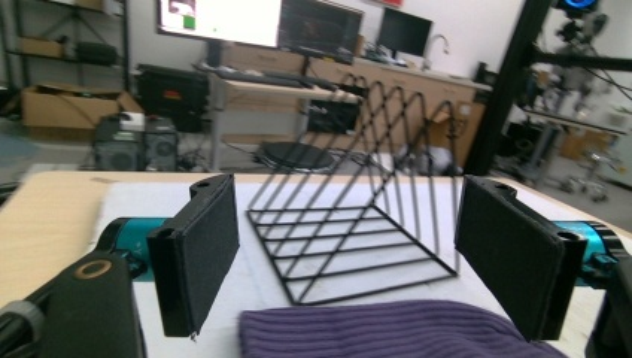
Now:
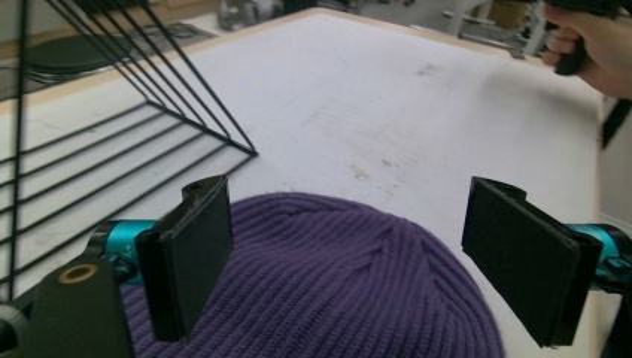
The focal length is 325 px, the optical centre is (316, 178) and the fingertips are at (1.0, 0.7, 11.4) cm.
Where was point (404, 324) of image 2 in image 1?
out of view
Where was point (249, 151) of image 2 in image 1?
[452, 271]
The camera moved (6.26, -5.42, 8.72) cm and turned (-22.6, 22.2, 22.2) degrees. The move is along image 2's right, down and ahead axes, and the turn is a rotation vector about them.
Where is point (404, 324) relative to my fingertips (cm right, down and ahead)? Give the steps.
Match in image 1: out of view, so can't triangulate
Depth by eye ≈ 15.3 cm
Right of the camera = (x − centre x) × depth ÷ focal length = (404 − 316) × 15.3 ÷ 325 = 4.1 cm
Down from the camera = (y − centre y) × depth ÷ focal length = (324 − 178) × 15.3 ÷ 325 = 6.9 cm
From the fingertips = (right, down, depth) − fingertips = (4.1, 6.9, 15.3) − (1.0, 0.7, 11.4) = (3.1, 6.2, 3.9) cm
Between the fingers? no
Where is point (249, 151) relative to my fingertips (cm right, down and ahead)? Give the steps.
Match in image 1: (452, 271)
Lens distortion: small
Corrected for the turn = (452, 271) rotated by (22.6, -22.2, -22.2) degrees = (318, 110)
Disparity in x = 318 − 249 = 69 px
Pixels from centre = 318 − 316 = 2 px
Depth = (focal length × move right − pixels from centre × move ahead) ÷ disparity = (325 × 6.26 − 2 × 8.72) ÷ 69 = (2034.5 − 17.44) ÷ 69 = 2017.06 ÷ 69 = 29.2 cm
Right of the camera = (x − centre x) × depth ÷ focal length = (249 − 316) × 29.2 ÷ 325 = -6.0 cm
Down from the camera = (y − centre y) × depth ÷ focal length = (151 − 178) × 29.2 ÷ 325 = -2.4 cm
From the fingertips = (right, down, depth) − fingertips = (-6.0, -2.4, 29.2) − (1.0, 0.7, 11.4) = (-7.0, -3.1, 17.8) cm
Between the fingers? no
